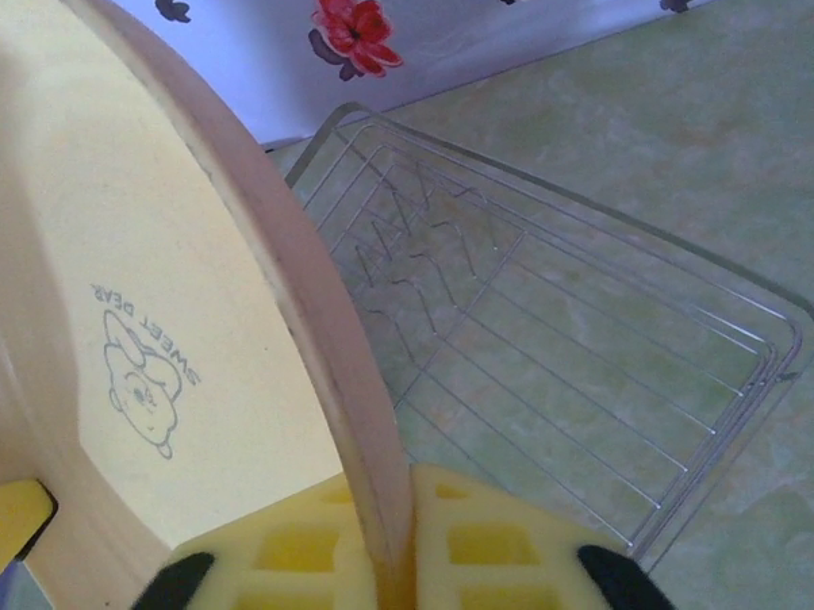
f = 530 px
[request] From fingertips to the dish rack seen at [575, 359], what's the distance (inches)? Roughly is fine. Answer in a sentence.
[reply] The gap is 14 inches.
